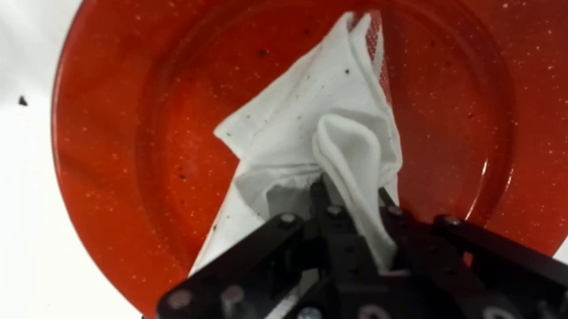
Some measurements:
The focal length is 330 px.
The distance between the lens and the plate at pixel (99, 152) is 15.3 cm.
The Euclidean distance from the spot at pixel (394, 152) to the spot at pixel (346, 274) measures 7.8 cm.
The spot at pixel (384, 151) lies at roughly 14.9 cm from the camera.
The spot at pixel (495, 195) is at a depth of 17.7 cm.
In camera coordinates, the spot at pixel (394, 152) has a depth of 14.9 cm.
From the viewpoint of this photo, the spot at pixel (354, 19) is 14.5 cm away.
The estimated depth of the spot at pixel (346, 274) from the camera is 8.7 cm.
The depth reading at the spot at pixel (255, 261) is 9.7 cm.
